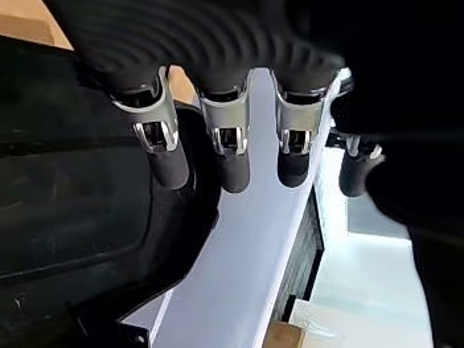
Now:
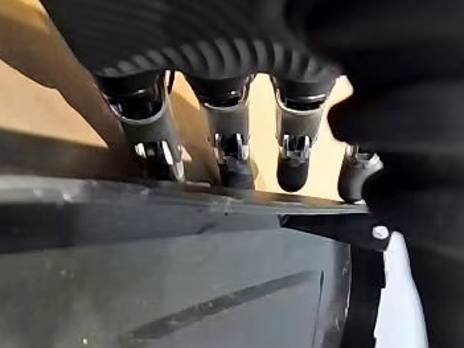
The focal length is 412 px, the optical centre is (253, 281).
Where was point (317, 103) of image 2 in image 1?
on the gripper
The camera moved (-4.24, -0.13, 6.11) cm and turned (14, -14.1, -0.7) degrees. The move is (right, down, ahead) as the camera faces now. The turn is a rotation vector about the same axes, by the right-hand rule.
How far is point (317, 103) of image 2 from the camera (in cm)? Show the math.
In image 1: it moves with the camera, so can't triangulate
Depth by eye ≈ 12.5 cm
